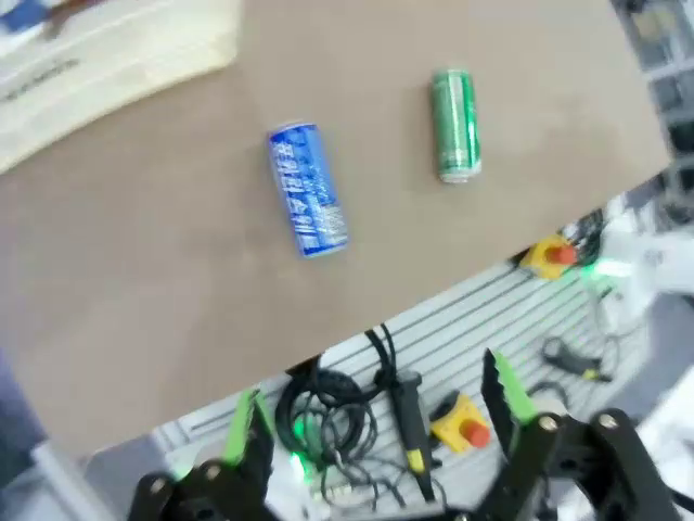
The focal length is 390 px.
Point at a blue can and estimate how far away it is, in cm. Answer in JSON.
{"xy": [297, 157], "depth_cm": 36.8}
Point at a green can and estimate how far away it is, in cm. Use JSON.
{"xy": [451, 84], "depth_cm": 41.9}
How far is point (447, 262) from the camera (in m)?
0.47
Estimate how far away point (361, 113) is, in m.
0.44
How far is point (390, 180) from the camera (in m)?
0.45
